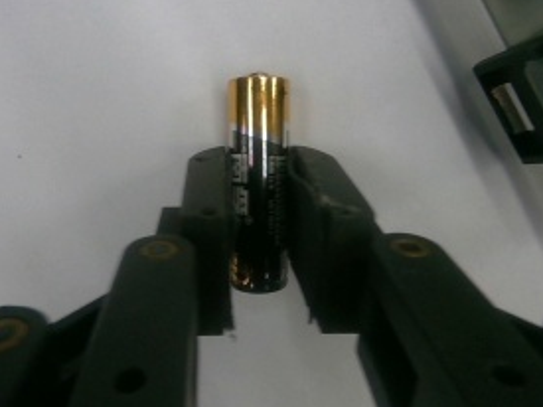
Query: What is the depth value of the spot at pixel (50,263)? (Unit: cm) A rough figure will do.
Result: 11
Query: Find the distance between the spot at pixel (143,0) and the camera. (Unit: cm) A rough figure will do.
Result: 10
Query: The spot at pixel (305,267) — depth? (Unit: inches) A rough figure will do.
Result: 3
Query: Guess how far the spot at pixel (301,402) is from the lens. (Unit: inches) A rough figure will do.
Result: 5
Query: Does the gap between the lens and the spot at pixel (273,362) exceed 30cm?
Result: No
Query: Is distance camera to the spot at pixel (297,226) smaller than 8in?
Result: Yes
